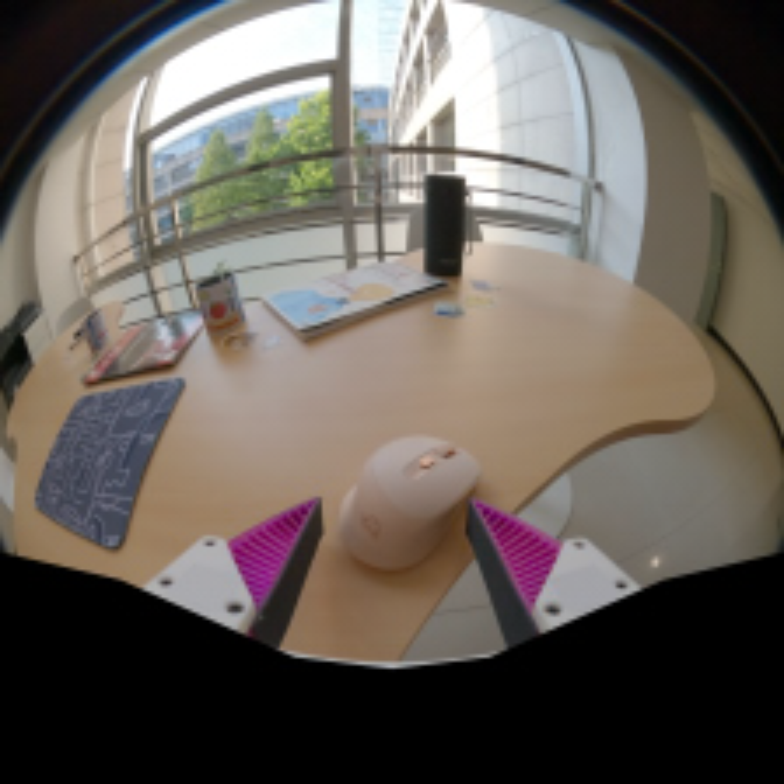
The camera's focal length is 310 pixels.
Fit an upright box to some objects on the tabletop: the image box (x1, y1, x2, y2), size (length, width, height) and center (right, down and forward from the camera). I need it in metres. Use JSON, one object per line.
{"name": "pink computer mouse", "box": [340, 434, 480, 570], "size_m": [0.102, 0.062, 0.044], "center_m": [0.013, 0.071, 0.196]}

